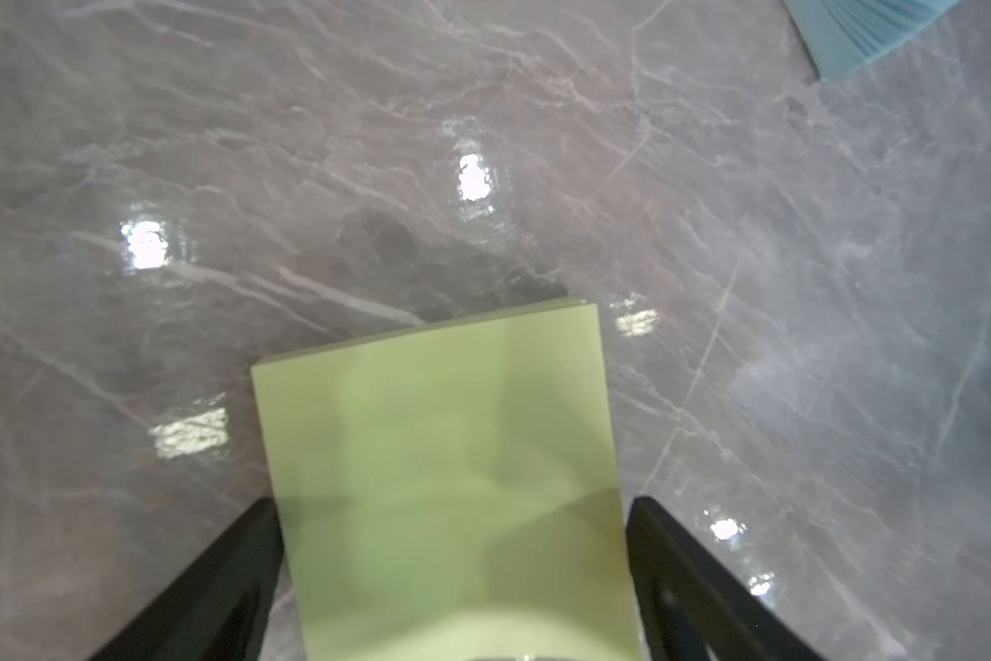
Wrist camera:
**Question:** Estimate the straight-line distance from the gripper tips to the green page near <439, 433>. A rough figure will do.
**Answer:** Looks like 2 cm.

